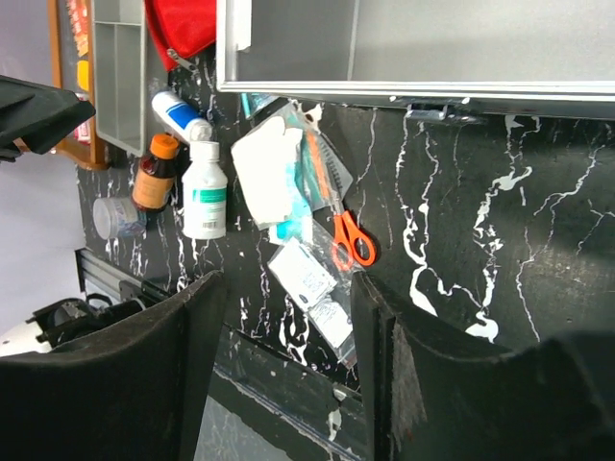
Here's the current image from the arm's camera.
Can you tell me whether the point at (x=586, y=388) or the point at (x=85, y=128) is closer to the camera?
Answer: The point at (x=586, y=388)
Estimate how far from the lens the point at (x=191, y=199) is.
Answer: Approx. 38.7 cm
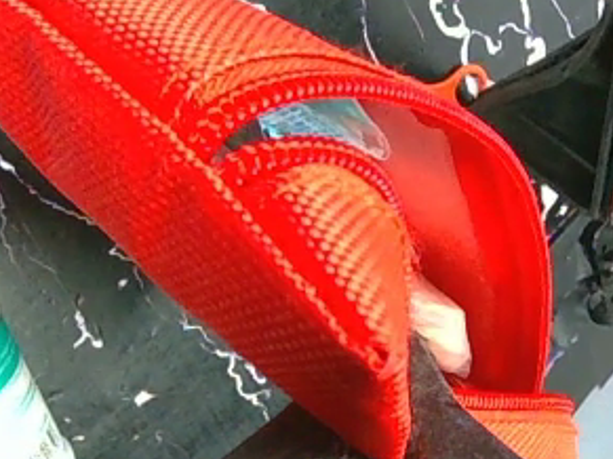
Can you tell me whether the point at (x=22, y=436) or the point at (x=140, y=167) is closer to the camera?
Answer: The point at (x=140, y=167)
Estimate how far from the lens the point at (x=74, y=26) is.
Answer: Approx. 10.2 cm
